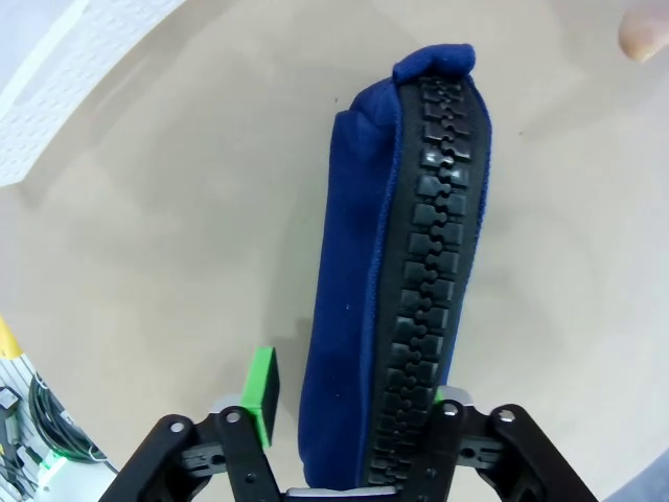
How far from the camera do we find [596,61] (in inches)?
6.45

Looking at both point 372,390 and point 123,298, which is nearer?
point 372,390

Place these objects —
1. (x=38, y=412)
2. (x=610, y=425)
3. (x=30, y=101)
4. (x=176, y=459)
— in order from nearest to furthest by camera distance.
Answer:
(x=176, y=459) < (x=30, y=101) < (x=610, y=425) < (x=38, y=412)

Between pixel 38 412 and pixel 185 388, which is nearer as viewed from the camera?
pixel 185 388

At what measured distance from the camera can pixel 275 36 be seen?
0.17m

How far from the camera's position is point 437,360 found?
0.327 ft

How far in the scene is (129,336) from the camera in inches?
8.55

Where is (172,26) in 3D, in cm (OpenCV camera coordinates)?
(-9.2, -13.2, 17.4)

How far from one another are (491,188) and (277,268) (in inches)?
4.79

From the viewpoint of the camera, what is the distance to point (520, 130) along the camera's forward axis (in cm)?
17.8

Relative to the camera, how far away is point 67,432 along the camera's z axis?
37.9 centimetres

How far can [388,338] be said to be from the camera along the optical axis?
0.10 meters

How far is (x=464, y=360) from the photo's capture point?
208 millimetres

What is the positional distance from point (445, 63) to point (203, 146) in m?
0.14

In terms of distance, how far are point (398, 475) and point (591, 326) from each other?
0.17m

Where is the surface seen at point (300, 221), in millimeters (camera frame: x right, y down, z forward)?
(-18, -19, 195)

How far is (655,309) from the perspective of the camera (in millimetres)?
194

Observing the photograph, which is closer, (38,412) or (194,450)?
(194,450)

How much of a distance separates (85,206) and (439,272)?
0.21m

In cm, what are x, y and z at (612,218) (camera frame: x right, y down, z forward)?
(16.6, -2.4, 18.4)

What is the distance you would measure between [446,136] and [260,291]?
14.1 cm

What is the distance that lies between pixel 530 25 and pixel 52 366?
0.40 metres

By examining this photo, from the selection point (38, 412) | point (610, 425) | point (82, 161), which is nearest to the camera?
point (82, 161)
